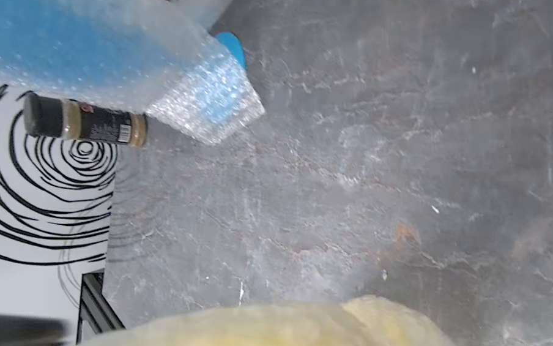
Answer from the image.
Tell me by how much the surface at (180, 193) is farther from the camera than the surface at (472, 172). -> 27.5 centimeters
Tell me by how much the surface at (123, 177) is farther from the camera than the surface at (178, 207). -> 12.9 centimeters
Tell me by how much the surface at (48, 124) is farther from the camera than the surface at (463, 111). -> 29.0 centimeters
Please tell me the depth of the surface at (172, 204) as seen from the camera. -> 49.0 centimeters
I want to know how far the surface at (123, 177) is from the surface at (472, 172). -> 50.0 centimeters
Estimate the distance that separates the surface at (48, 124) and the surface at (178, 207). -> 14.6 centimeters
